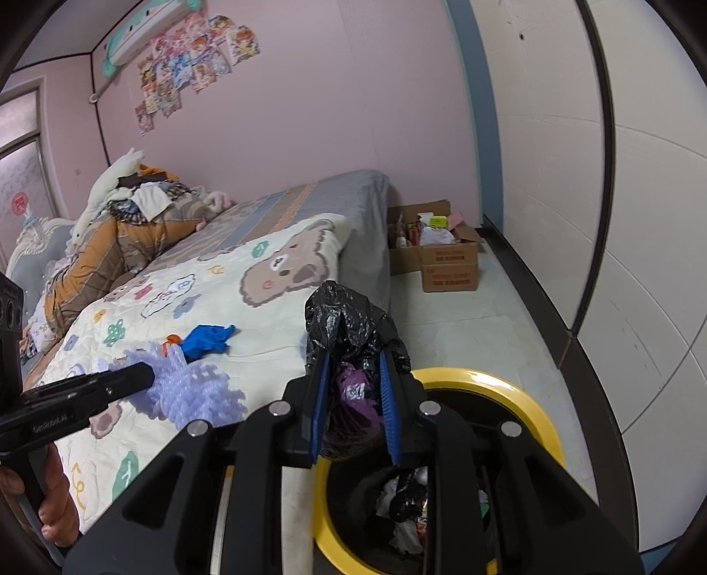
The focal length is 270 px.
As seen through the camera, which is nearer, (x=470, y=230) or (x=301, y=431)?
(x=301, y=431)

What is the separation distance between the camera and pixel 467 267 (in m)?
1.220

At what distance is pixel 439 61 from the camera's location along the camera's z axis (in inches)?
43.08

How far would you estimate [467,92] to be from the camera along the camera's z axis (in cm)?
117.4

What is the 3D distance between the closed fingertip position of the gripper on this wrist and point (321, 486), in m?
0.199

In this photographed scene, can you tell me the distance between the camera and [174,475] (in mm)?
48

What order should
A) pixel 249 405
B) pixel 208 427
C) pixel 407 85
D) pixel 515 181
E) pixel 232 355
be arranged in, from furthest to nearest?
1. pixel 407 85
2. pixel 515 181
3. pixel 232 355
4. pixel 249 405
5. pixel 208 427

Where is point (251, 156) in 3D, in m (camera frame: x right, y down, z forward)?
(-0.689, -0.867, 1.561)

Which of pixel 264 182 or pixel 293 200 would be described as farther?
pixel 264 182

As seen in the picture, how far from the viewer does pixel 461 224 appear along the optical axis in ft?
5.451

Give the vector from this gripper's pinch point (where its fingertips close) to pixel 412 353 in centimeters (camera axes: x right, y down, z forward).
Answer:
(22.6, 22.6, 91.6)

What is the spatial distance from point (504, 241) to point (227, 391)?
144.4 centimetres

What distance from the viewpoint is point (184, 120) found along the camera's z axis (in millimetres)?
1403

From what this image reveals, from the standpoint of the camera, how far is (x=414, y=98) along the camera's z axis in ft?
4.141

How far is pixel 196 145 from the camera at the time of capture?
1521 millimetres

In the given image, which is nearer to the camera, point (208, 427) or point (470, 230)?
point (208, 427)

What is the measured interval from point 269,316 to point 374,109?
4.746ft

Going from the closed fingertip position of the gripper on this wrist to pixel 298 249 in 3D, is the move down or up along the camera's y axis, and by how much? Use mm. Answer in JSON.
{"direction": "up", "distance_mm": 106}

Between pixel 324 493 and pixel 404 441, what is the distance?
0.237 metres

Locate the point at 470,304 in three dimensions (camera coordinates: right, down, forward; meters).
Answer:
(0.544, 0.082, 1.196)

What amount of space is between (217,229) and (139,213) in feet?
1.618

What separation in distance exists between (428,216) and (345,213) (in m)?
0.868

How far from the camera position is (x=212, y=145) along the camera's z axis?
4.992 feet

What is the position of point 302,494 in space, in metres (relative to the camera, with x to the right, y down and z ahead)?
(-0.047, 0.186, 0.188)

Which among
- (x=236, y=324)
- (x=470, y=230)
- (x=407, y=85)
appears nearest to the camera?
(x=236, y=324)

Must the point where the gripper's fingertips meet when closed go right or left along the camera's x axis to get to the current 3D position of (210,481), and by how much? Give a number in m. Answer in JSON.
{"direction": "left", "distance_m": 0.041}

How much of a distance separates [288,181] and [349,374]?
1.754 metres
